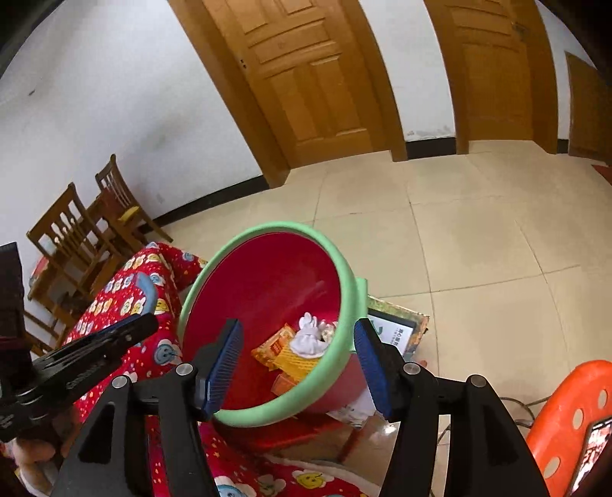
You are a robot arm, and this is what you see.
How far from the camera would you say pixel column 449, row 223 is in m? Return JSON.
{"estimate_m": 0.859}
camera to the bin at column 345, row 275 distance pls
(in m) Return JSON.
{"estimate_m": 0.218}
Could you check which is nearer to the camera, pixel column 445, row 274 or pixel column 369, row 150? Return JSON.
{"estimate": "pixel column 445, row 274"}
the depth at pixel column 331, row 110 in m? Return JSON.
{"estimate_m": 1.346}
Range to pixel column 482, row 352 in m? Return JSON.
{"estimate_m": 0.501}
What's the 3D distance pixel column 449, row 223 to the bin at column 345, row 275 in m? Return JSON.
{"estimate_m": 0.893}
Can you tell how far pixel column 350, row 161 is from the camera in m? Return JSON.
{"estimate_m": 1.512}
